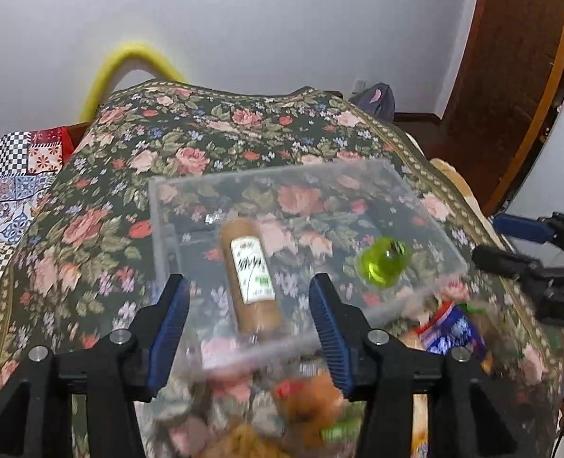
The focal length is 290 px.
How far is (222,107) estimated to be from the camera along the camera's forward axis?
0.540m

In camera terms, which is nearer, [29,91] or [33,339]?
[33,339]

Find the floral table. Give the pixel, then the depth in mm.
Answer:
[203, 147], 399 mm

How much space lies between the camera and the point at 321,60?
1393mm

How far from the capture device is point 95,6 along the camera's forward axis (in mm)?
762

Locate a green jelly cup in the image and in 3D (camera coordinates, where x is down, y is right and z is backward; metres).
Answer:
(383,261), at (0.033, 0.102, -0.278)

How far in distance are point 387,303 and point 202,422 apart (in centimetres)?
16.5

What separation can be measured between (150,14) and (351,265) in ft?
4.236

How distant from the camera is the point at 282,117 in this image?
0.559 meters

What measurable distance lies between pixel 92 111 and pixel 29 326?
1288 millimetres

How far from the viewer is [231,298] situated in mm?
253

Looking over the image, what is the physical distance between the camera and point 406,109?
74.75 inches

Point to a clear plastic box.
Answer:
(417, 204)

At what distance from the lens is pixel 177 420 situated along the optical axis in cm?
17.9

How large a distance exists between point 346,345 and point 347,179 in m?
0.257

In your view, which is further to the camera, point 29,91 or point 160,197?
point 29,91

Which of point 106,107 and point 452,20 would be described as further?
point 452,20

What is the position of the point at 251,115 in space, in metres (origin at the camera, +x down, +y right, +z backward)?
(-0.229, -0.058, -0.556)

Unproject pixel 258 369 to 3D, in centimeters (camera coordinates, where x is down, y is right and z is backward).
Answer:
(11.4, -1.7, -21.7)

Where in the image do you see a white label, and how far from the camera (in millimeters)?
(250, 275), 231 millimeters

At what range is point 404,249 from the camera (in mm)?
277
